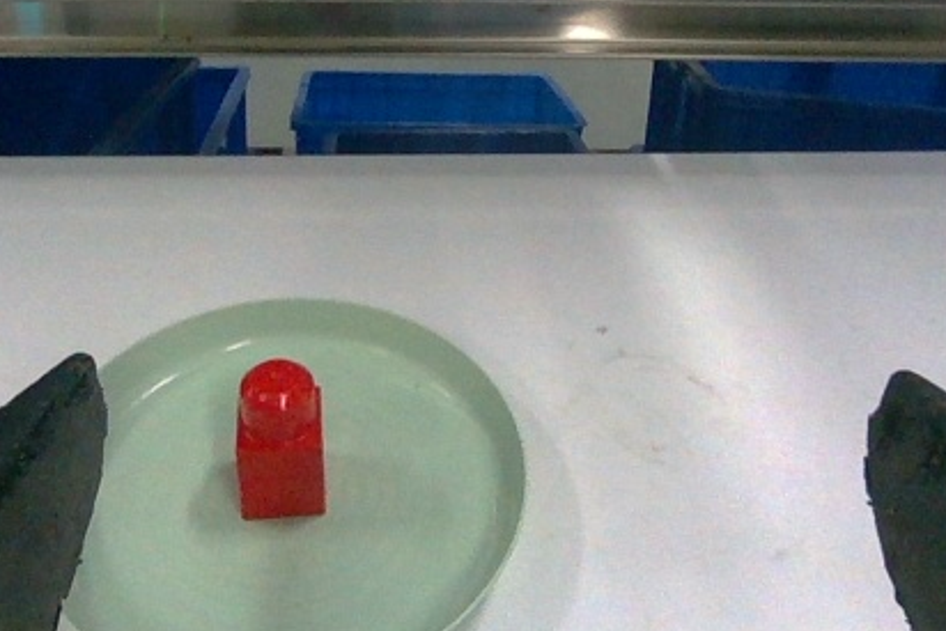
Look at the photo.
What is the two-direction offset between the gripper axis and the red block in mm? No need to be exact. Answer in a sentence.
The move is 54 mm left and 160 mm down.
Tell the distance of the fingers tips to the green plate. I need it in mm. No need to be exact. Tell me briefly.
Looks like 250 mm.
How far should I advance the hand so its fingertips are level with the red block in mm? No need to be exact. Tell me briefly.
Looks like 153 mm.
